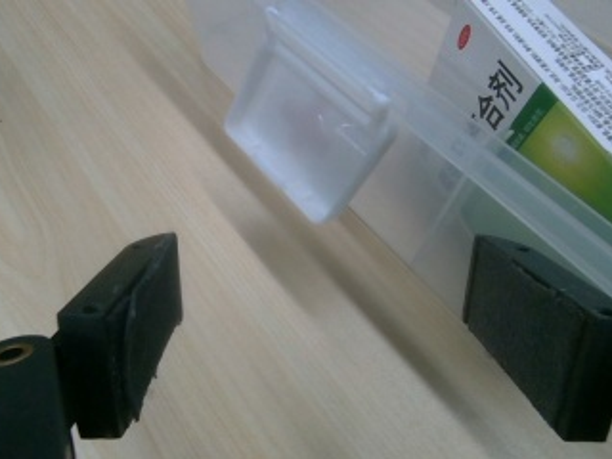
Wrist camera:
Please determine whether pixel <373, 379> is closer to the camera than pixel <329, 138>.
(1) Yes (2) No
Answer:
2
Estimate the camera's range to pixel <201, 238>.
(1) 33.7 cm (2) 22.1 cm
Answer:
2
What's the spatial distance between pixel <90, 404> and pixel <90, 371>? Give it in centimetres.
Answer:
0.6 cm
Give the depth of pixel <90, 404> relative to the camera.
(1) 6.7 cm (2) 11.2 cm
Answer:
1
